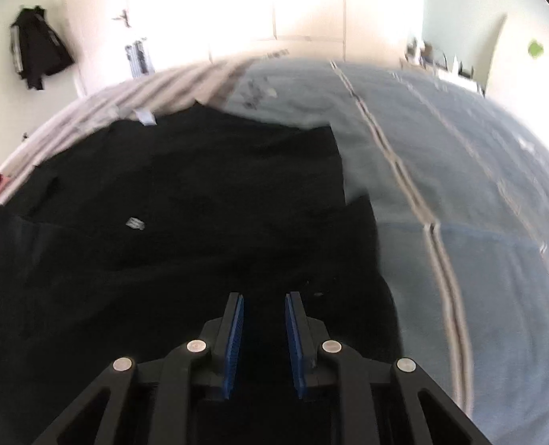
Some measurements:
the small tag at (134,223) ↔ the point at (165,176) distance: 6.4 cm
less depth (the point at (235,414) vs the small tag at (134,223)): the point at (235,414)
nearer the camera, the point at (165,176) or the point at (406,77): the point at (165,176)
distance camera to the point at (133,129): 30.6 cm
